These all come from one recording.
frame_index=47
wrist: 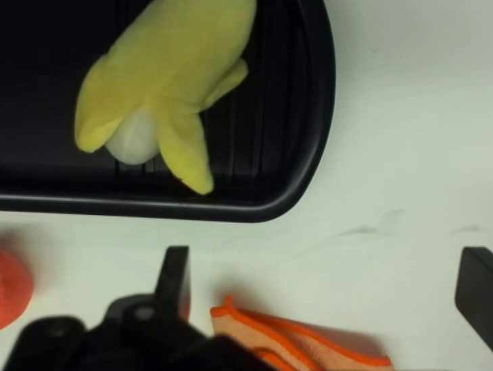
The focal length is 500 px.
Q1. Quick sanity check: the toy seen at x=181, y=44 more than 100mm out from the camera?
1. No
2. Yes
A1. 2

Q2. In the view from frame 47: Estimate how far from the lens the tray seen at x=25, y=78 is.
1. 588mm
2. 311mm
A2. 2

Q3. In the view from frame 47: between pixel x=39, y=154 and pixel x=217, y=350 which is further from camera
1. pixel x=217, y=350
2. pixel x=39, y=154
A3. 2

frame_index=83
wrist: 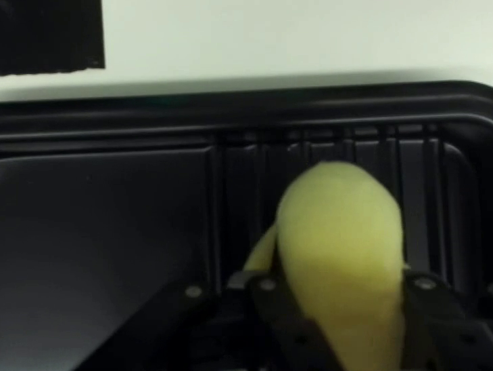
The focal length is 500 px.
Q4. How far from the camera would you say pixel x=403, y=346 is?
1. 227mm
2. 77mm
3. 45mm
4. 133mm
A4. 4

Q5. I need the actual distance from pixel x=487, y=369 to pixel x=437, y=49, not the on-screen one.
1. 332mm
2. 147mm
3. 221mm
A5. 2

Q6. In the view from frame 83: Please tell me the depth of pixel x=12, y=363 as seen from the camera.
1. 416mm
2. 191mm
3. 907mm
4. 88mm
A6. 2

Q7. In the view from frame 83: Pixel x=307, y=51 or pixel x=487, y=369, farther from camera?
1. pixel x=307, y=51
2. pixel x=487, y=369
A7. 1

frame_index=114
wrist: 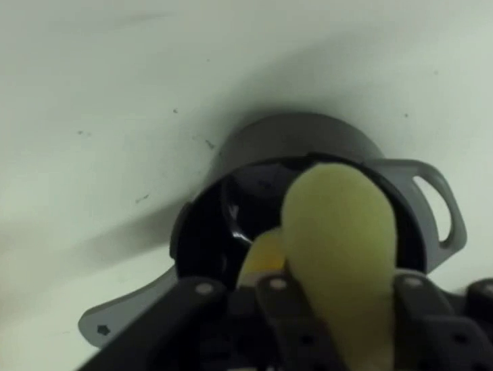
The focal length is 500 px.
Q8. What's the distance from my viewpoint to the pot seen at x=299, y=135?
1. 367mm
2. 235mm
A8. 2

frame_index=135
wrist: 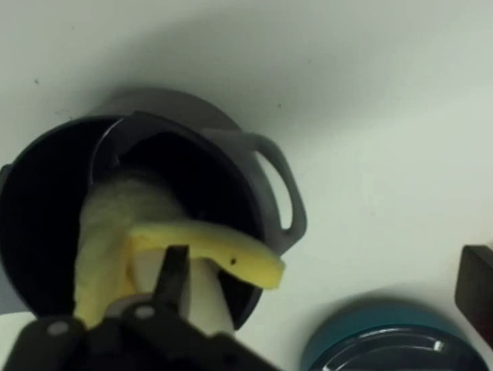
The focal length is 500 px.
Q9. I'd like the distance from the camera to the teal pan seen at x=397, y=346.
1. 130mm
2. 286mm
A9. 2

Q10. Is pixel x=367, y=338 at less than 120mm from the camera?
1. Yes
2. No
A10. 2

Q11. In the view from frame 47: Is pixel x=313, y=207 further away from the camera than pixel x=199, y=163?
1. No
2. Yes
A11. 2

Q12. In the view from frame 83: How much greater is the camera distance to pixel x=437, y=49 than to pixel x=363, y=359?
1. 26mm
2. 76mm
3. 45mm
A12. 2

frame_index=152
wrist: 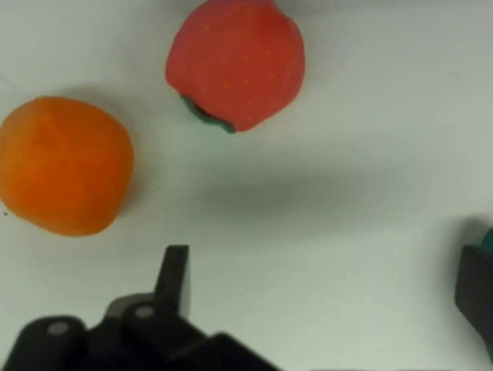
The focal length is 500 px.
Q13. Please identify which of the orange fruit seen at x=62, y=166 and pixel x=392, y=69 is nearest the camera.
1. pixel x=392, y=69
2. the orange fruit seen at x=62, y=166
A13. 2

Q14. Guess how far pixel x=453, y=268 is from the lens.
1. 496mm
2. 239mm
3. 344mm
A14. 2

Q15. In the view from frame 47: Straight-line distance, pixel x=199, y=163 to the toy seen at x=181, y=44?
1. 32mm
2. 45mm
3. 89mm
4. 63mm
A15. 4

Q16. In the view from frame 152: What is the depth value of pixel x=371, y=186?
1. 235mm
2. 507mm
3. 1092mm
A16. 1

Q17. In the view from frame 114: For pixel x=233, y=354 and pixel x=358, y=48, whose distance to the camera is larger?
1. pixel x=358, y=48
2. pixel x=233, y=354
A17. 1

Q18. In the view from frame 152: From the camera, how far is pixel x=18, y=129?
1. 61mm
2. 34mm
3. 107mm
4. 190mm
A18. 4

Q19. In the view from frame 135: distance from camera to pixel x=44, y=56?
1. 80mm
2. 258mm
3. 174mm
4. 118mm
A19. 2

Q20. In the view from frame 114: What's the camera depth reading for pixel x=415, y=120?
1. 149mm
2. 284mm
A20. 2

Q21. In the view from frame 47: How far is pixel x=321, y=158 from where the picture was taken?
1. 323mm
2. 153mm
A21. 1

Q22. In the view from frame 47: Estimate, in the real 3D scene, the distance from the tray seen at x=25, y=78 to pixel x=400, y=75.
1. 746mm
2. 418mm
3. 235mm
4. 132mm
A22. 3

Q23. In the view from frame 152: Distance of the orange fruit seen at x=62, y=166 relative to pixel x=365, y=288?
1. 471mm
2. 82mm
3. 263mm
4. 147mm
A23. 4

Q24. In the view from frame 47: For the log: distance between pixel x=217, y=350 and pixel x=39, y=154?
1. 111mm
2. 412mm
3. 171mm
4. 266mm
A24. 4

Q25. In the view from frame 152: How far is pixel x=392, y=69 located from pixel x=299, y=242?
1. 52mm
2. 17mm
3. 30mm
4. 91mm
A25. 4

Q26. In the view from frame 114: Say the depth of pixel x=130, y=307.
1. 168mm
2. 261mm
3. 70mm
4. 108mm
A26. 2

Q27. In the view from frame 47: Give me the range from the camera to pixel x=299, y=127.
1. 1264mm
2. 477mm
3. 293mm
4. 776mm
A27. 3

